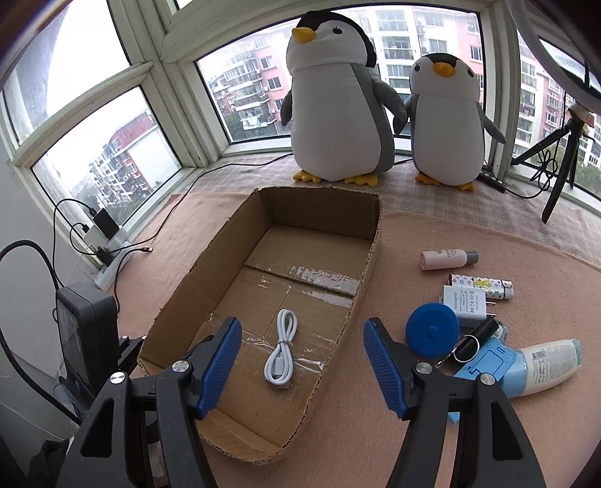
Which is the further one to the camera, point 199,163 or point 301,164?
point 199,163

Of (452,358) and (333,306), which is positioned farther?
(333,306)

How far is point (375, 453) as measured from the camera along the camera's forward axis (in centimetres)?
13.3

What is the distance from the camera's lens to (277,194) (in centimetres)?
28.8

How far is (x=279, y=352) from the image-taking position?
195 millimetres

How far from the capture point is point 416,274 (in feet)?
0.75

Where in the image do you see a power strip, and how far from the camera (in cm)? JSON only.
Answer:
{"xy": [109, 267], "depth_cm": 36.7}

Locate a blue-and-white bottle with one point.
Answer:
(545, 364)

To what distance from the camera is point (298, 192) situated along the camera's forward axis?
0.890 feet

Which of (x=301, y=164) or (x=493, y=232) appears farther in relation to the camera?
(x=301, y=164)

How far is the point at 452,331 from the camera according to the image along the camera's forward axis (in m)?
0.16

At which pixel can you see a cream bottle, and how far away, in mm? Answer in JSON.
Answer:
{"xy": [447, 260], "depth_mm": 212}

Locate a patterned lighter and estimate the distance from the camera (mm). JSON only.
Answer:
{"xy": [481, 284], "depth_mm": 187}

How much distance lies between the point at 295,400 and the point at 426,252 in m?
0.20

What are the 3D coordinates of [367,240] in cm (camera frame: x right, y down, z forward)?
(7.8, -2.5, 26.9)

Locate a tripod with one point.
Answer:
[566,164]

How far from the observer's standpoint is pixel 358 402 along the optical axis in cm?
16.7

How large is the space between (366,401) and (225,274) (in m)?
0.21

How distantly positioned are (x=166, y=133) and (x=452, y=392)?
0.73 m

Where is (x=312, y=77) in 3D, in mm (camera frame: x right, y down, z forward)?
(15, -263, 257)

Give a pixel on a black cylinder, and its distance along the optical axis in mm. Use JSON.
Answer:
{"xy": [477, 336], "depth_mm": 148}

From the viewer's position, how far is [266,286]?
10.42 inches

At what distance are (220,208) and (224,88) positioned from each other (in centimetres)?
35.2
